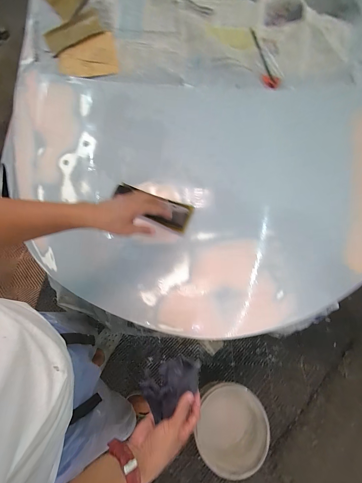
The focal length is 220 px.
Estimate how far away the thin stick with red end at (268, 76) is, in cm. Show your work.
Edge pixels: (249, 28), (279, 85)
True size: about 23.5 cm
Apparent size = sqrt((279 - 249)^2 + (85 - 28)^2) = 64 px
Distance from the camera = focal length * true size / apparent size = 220 * 23.5 / 64 = 80.8 cm
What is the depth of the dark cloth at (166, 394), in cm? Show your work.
Edge pixels: (147, 403), (199, 364)
True size: about 13.7 cm
Apparent size = sqrt((199 - 147)^2 + (403 - 364)^2) = 65 px
Distance from the camera = focal length * true size / apparent size = 220 * 13.7 / 65 = 46.4 cm
